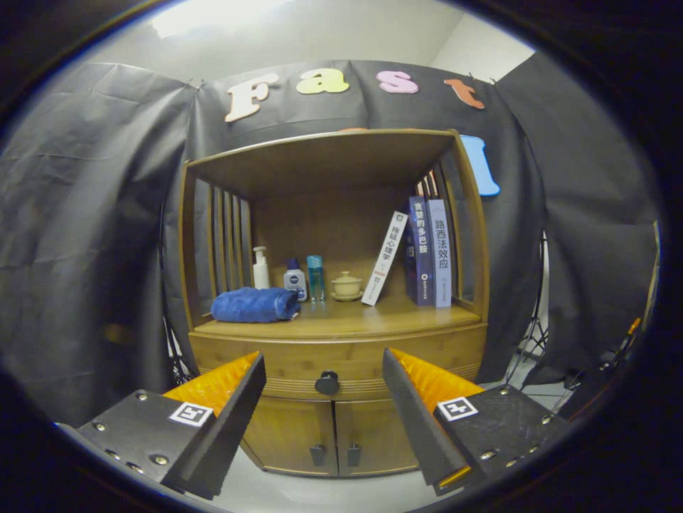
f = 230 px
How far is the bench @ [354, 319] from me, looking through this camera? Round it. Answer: About 43 centimeters.
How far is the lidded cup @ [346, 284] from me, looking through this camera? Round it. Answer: About 58 centimeters.
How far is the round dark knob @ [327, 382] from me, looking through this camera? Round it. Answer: About 32 centimeters.
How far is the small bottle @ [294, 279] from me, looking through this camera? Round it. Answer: About 62 centimeters.
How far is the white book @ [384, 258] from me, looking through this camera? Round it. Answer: About 53 centimeters.
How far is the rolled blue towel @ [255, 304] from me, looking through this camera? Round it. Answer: About 42 centimeters.
